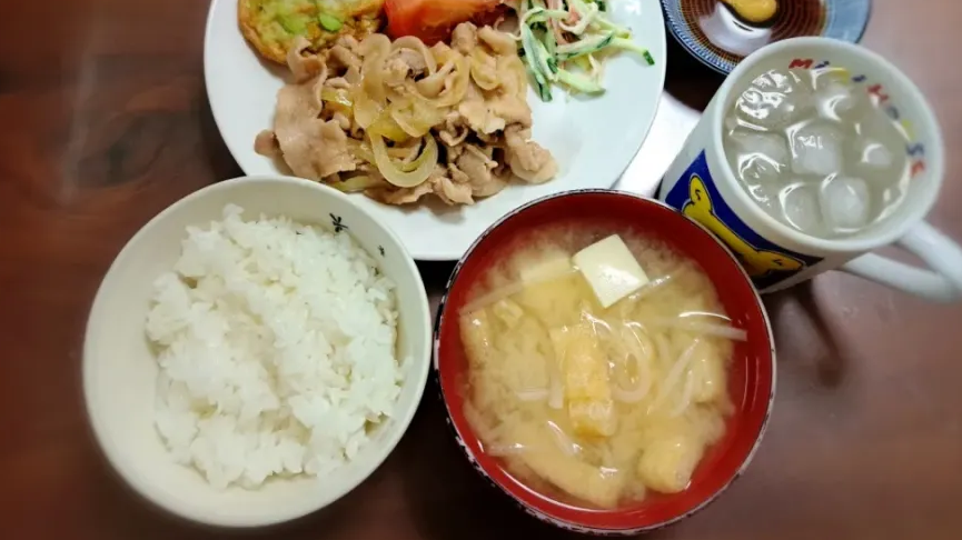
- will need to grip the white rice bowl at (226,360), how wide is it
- 119 millimeters
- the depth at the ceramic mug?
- 375 millimeters
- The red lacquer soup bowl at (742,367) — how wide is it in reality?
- 116 millimeters
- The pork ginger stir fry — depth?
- 452 millimeters
